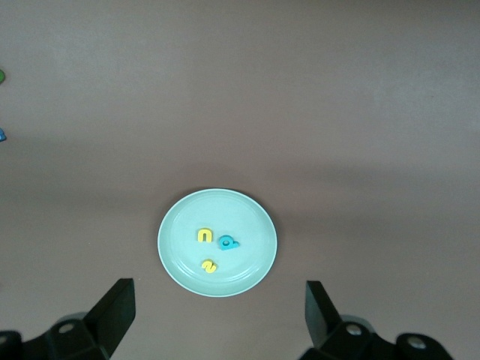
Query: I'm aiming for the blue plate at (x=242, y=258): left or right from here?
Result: Right.
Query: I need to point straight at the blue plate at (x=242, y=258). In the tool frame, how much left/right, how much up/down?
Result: 15 millimetres right and 115 millimetres down.
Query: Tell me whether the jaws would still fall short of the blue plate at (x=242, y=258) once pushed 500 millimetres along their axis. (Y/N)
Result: N.
